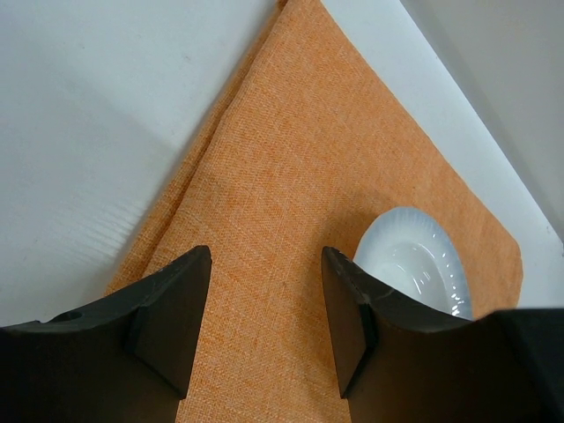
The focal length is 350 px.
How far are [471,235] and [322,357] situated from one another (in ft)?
0.924

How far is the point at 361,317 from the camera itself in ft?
0.279

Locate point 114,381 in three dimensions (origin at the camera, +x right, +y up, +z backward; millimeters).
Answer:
(-32, -31, -65)

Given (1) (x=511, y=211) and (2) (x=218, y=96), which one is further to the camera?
(1) (x=511, y=211)

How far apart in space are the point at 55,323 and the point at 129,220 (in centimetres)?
12.1

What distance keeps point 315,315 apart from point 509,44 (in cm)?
47.2

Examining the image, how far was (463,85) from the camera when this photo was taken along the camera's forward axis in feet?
1.742

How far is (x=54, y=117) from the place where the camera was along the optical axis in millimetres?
169

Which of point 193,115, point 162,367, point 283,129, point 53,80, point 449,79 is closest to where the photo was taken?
point 162,367

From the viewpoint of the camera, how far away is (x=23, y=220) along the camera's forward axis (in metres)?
0.154

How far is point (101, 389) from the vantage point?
0.062 m

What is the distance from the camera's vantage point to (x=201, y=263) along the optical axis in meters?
0.134

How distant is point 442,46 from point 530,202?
0.360 metres

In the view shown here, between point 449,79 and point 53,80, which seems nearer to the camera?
point 53,80

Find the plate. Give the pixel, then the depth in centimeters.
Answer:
[410, 264], 31.0 centimeters

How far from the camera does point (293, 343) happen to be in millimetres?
233

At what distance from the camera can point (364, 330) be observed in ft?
0.270

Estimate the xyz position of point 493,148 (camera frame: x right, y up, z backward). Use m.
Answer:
(0.340, 0.111, -0.556)
